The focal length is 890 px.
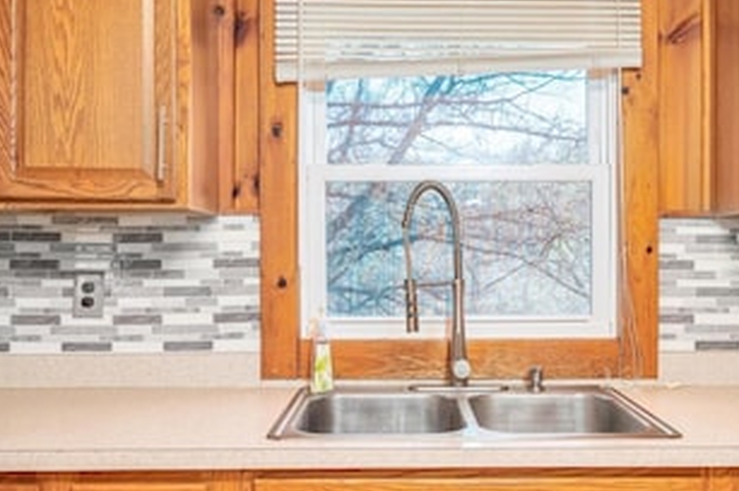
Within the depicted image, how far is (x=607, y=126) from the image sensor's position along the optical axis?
222 centimetres

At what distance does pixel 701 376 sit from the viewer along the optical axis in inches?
85.7

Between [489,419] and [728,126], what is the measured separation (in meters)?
0.90

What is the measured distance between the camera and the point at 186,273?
2230 millimetres

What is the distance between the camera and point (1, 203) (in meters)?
1.94

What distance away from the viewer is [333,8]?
2.20 m

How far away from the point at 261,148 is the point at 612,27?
92 centimetres

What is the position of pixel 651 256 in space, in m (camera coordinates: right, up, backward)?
(0.71, -0.03, -2.19)

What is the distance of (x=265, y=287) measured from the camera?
7.28 feet

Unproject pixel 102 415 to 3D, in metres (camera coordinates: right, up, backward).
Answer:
(-0.55, -0.35, -1.90)

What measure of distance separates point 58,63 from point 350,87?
69cm

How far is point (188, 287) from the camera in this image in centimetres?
223

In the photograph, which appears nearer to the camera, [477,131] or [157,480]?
[157,480]

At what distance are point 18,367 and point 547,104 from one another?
1459 mm

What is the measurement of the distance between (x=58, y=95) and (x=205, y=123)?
32 cm

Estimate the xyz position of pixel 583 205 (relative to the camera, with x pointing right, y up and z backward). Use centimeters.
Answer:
(55, 10, -225)

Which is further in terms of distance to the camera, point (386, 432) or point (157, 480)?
point (386, 432)

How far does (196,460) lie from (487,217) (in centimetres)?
99

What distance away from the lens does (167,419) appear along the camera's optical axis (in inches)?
72.6

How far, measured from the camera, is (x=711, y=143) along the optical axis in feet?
7.06

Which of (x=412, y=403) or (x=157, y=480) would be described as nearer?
(x=157, y=480)
